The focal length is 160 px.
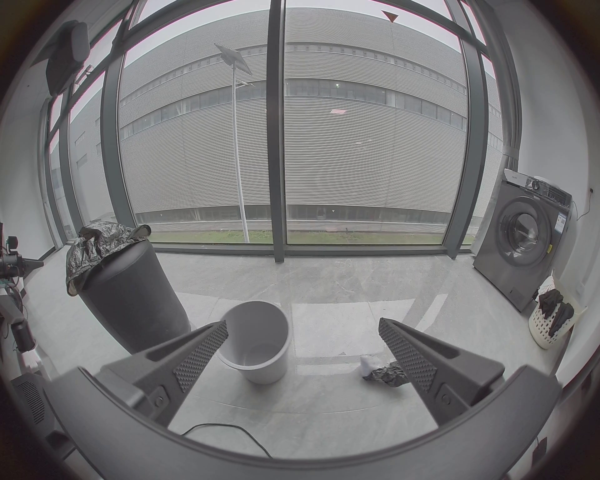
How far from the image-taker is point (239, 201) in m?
0.61

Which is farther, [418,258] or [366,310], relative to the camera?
[418,258]

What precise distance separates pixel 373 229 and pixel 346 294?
322 mm

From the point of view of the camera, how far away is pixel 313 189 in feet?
1.91

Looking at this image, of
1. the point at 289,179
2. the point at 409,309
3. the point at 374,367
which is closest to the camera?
the point at 374,367

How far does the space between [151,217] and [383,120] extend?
1.09 meters

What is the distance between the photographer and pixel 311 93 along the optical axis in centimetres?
42.7

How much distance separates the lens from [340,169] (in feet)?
1.78

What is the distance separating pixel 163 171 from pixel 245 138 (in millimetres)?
400

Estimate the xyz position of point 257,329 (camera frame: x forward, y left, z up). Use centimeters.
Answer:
(30.6, 8.9, -18.4)

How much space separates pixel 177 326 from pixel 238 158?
0.55 m

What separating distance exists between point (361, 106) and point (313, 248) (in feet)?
1.83

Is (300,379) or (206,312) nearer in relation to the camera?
(300,379)

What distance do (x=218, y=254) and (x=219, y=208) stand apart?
19.6 centimetres

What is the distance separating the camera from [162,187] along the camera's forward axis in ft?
1.86

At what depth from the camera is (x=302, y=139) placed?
1.630 ft

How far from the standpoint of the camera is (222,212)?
0.62m

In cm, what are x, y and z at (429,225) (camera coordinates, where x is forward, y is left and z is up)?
(63.1, -60.2, 6.9)

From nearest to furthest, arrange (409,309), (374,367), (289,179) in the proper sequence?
(374,367), (409,309), (289,179)

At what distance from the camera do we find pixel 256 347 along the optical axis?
317 mm

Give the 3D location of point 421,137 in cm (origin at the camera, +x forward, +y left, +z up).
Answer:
(46.1, -46.3, 39.2)

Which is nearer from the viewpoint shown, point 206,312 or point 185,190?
point 206,312

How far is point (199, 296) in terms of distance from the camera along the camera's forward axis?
45.7cm
